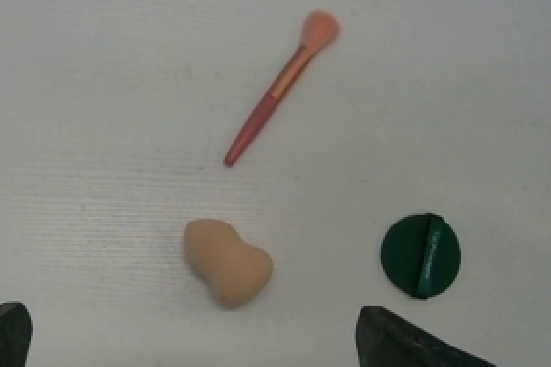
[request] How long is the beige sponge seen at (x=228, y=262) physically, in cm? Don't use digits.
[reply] Six centimetres.
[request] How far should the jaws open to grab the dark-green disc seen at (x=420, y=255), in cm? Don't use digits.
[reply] Five centimetres.
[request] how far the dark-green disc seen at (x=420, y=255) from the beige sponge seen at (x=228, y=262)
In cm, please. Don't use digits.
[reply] Twelve centimetres.
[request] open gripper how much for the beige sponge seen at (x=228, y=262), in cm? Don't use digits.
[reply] Three centimetres.
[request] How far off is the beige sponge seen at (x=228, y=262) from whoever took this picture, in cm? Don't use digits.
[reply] Thirty centimetres.
